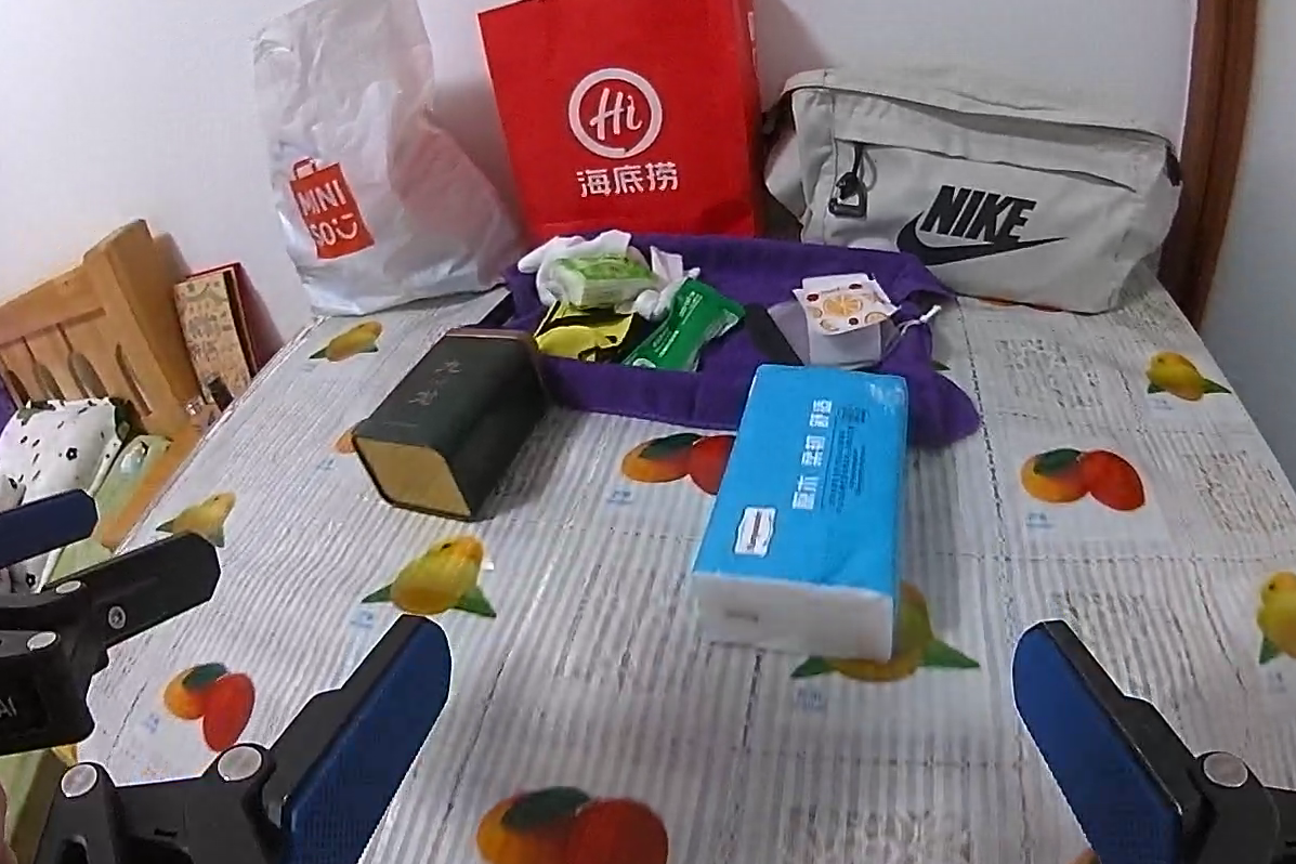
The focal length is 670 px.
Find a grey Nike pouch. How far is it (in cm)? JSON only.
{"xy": [979, 186], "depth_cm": 49.2}
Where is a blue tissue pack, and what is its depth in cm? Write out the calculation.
Location: (810, 502)
Edge pixels: (715, 500), (902, 524)
Span in the image = √((902 - 715)² + (524 - 500)²) = 189 px
True span ≈ 8.7 cm
Distance = focal length · true span / span in the image = 670 · 8.7 / 189 = 30.8 cm
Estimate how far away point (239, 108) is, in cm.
63.9
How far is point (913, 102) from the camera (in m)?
0.485
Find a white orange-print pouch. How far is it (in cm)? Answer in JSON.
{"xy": [839, 313], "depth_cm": 45.5}
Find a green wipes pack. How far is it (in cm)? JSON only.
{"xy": [601, 277], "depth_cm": 49.1}
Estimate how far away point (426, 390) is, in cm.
39.0
